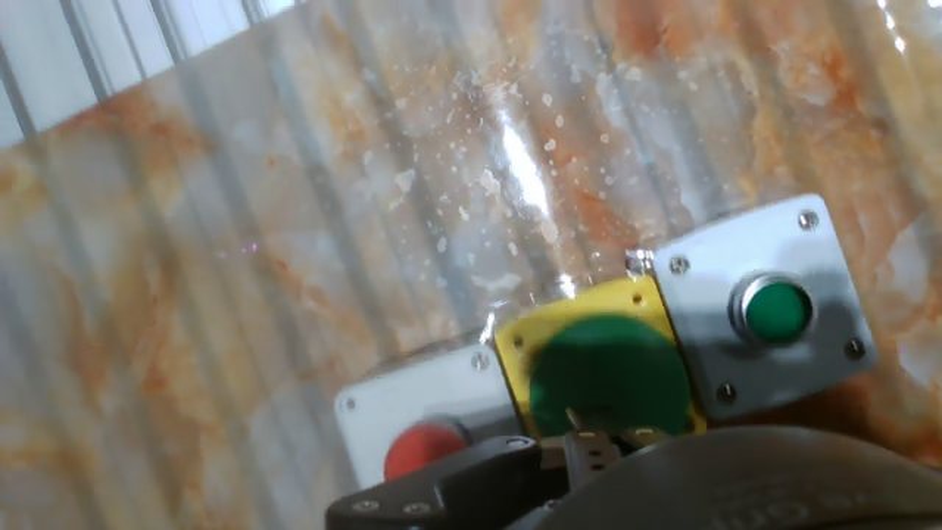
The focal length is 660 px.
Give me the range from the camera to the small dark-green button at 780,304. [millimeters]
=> ~251 mm
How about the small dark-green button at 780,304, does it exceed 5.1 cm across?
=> No
